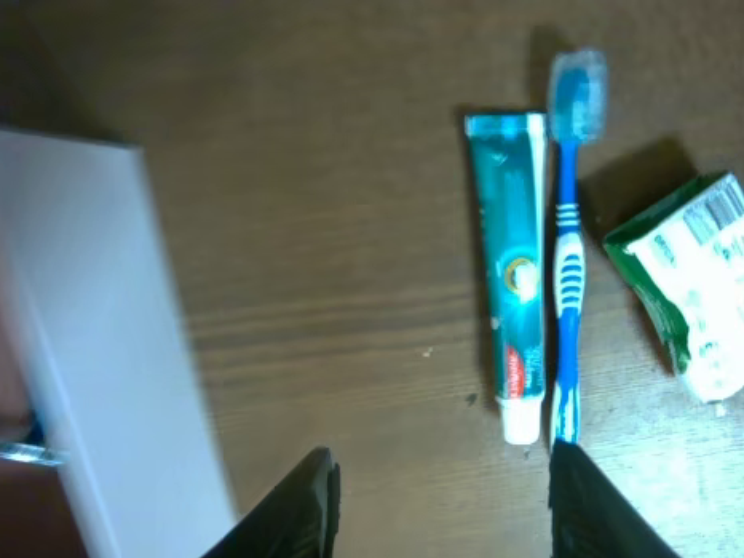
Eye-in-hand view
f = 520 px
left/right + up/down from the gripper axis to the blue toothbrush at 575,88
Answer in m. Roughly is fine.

right by 0.06 metres and up by 0.06 metres

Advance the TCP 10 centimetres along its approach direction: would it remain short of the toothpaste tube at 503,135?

yes

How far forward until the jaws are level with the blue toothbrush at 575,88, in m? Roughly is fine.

0.15 metres

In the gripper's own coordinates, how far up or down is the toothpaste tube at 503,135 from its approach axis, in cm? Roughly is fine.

up by 4 centimetres

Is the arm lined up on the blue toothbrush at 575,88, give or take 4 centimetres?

no

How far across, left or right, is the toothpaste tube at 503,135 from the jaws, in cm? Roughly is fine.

right by 3 centimetres

